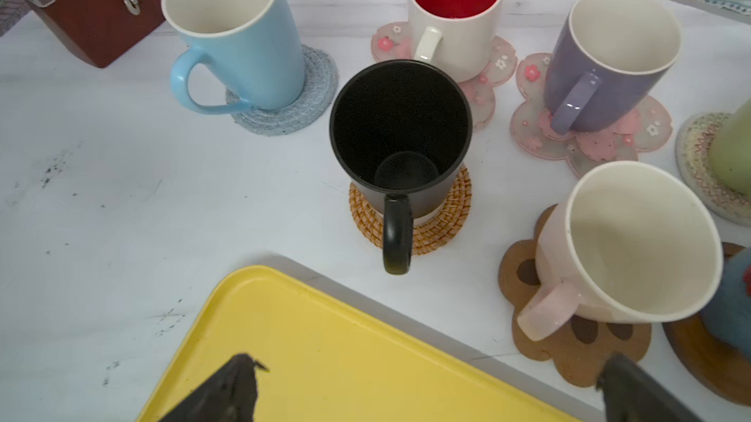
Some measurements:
Q: What 3D move, in the hand's own frame, puts the fingertips on the pink flower coaster located at 499,63? Measure in cm. Digits only. Count right and down and forward as positive.
A: 8.3, -1.7, 31.6
Q: Left or right of the gripper: the grey woven coaster located at 310,94?
A: left
Q: Estimate how far the dark wooden coaster located at 719,366 sits to the left or right of the gripper tips. Measure in cm. Digits only. Count right as positive.
A: 21.4
Q: which direction should the robot hand go, and how much, to face the light blue mug located at 239,39 straight on
Measure in cm. Digits only. Count right and down as positive.
A: -12.8, -5.5
Q: Which way is the brown paw coaster located at 583,344 from the gripper, left or right?
A: right
Q: to reach the yellow tray located at 371,399 the gripper should move how much each direction in its frame
Measure in cm. Digits only. Positive means right and down and forward.
A: -3.6, 16.0, 9.5
Q: How far across, left or right, is the tan rattan coaster located at 441,225 from the jaws? Measure in cm. Digits only. Positive means right.
A: 1.7
Q: Compute the depth of the pale woven coaster located at 698,159 in camera coordinates. Measure in cm. Digits only.
A: 32.2
